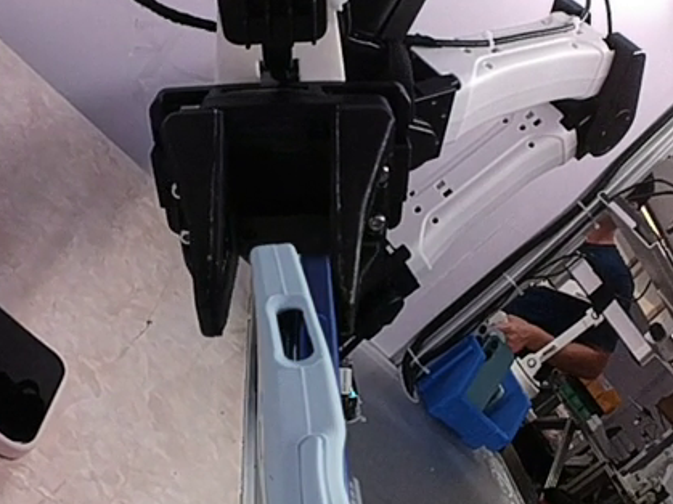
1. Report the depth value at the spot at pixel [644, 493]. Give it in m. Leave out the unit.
2.877
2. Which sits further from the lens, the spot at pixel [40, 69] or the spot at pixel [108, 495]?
spot at pixel [40, 69]
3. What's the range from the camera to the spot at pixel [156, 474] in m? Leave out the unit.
0.290
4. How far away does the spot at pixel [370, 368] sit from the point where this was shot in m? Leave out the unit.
0.712
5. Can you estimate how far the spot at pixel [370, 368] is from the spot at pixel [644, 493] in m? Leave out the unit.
3.122
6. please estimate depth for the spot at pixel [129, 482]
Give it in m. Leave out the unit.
0.268
